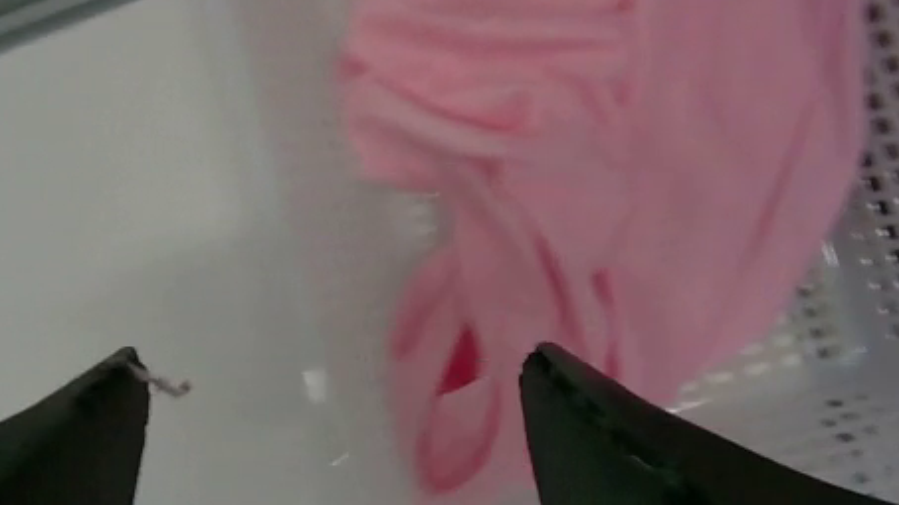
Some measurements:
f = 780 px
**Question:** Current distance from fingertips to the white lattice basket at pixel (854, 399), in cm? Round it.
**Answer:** 28

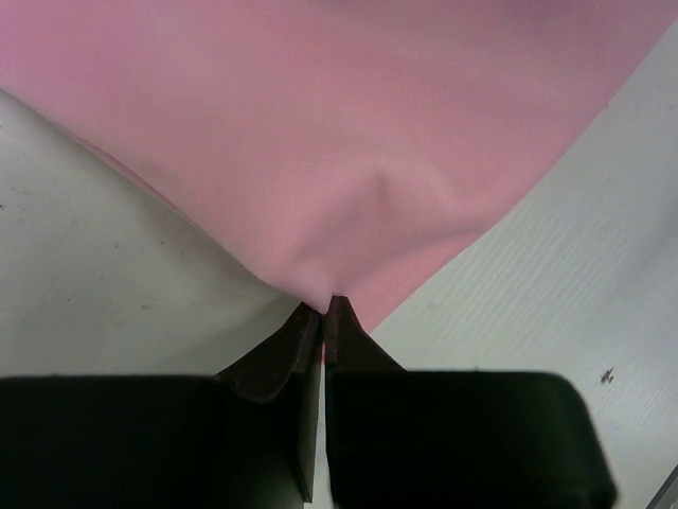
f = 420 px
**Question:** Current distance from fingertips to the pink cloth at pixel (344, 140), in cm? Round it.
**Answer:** 6

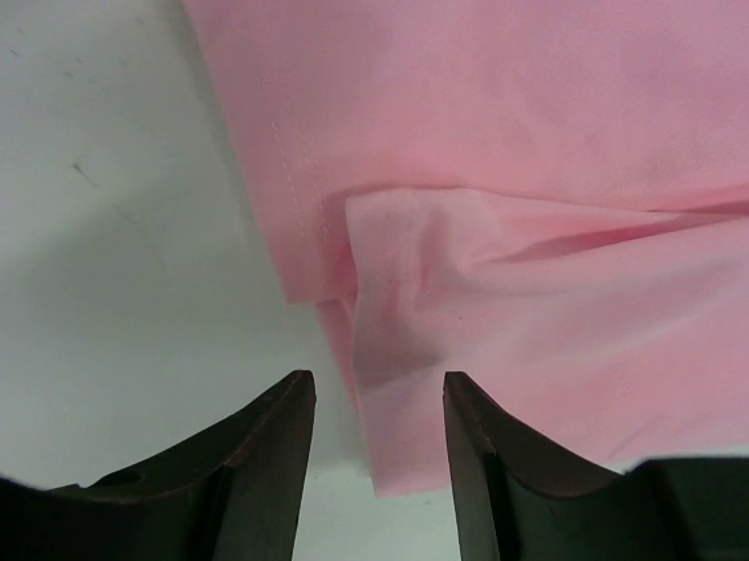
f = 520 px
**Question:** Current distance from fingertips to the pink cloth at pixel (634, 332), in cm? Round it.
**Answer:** 9

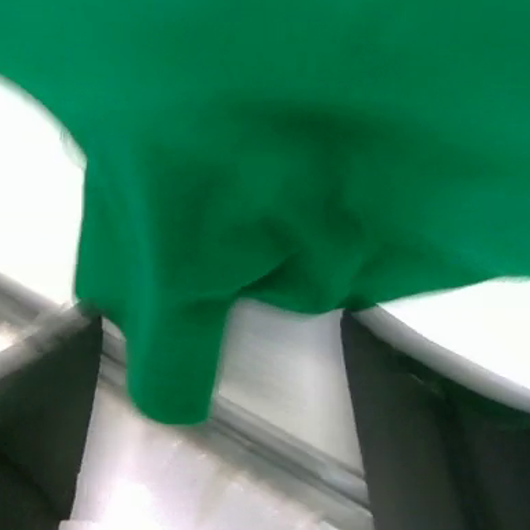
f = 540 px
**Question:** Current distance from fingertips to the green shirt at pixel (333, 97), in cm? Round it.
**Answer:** 7

